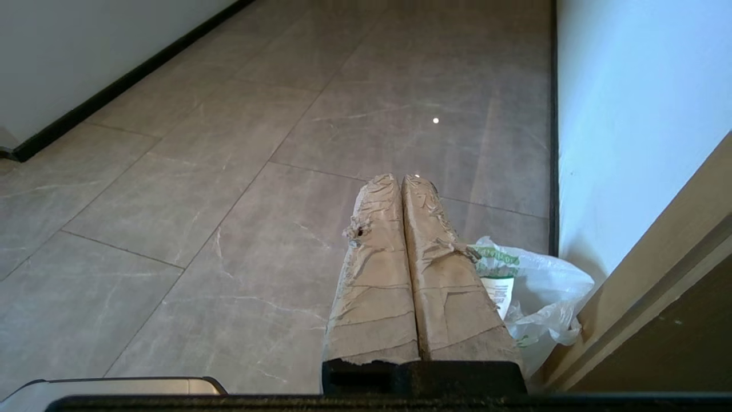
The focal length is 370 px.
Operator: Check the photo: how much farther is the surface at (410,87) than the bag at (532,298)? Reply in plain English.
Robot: The camera's distance to the surface at (410,87) is greater than its distance to the bag at (532,298) by 76.2 centimeters.
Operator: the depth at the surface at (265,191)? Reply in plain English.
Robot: The distance between the lens and the surface at (265,191) is 104.4 centimeters.
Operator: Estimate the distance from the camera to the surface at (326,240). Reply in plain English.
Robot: The camera is separated from the surface at (326,240) by 91.6 centimeters.
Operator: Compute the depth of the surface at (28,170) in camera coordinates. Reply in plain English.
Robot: From the viewpoint of this photo, the surface at (28,170) is 115.0 centimeters away.
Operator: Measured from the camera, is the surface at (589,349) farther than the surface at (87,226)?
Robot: No.
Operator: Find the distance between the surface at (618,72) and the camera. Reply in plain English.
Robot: The camera sees the surface at (618,72) at a depth of 68.0 centimeters.
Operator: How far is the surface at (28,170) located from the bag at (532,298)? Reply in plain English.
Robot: The actual distance between the surface at (28,170) and the bag at (532,298) is close to 145.7 centimeters.
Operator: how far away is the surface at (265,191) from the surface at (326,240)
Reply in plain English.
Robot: Between the surface at (326,240) and the surface at (265,191), the distance is 25.8 centimeters.
